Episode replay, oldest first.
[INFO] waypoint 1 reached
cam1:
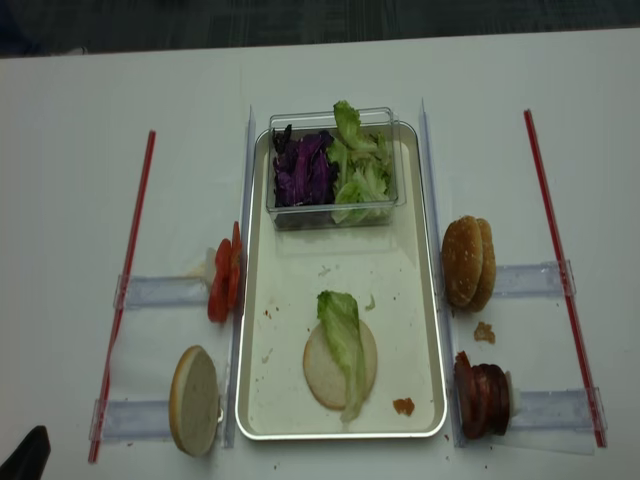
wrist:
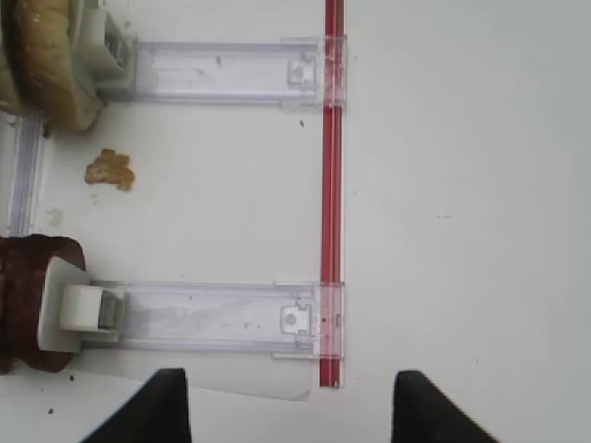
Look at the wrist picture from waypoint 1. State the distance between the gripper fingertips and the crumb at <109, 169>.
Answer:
22.2 centimeters
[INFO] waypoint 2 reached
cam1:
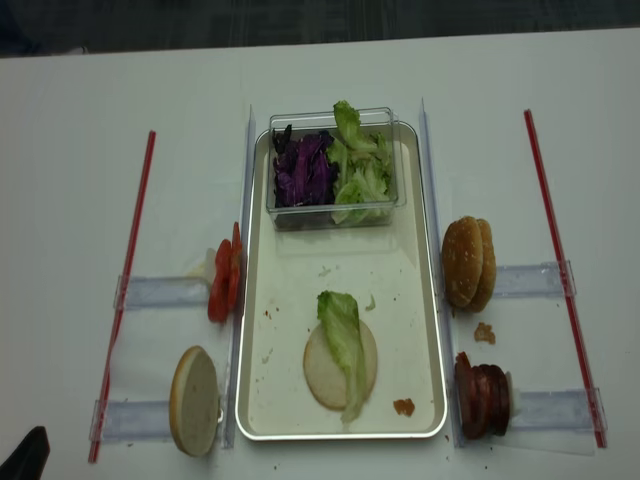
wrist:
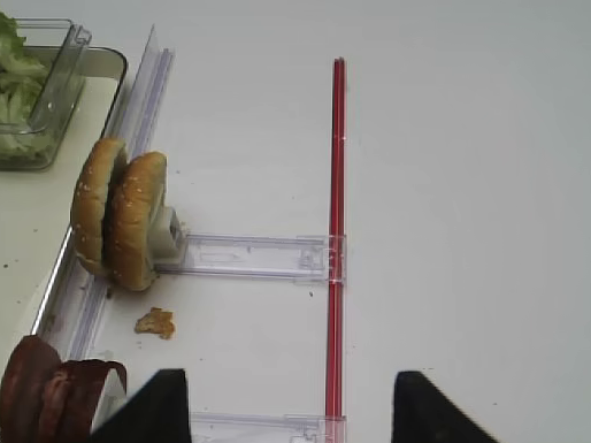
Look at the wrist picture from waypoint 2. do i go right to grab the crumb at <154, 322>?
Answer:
no
